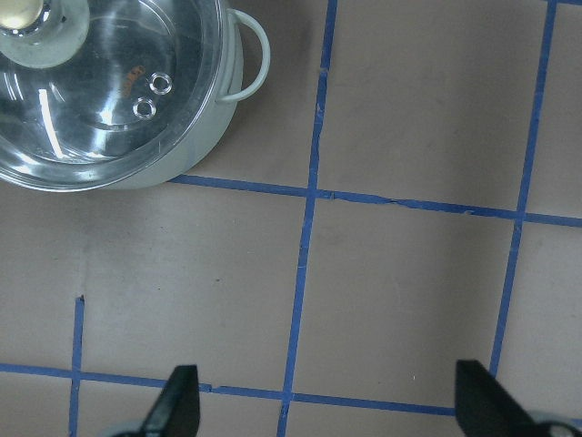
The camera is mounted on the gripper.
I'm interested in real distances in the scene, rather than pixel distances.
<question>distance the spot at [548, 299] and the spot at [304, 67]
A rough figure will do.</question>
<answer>38cm</answer>
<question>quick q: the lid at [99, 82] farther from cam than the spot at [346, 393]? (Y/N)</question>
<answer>N</answer>
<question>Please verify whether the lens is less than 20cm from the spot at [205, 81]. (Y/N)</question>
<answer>N</answer>
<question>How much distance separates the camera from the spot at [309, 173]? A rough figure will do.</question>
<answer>47cm</answer>
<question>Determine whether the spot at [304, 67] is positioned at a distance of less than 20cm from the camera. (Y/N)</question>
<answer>N</answer>
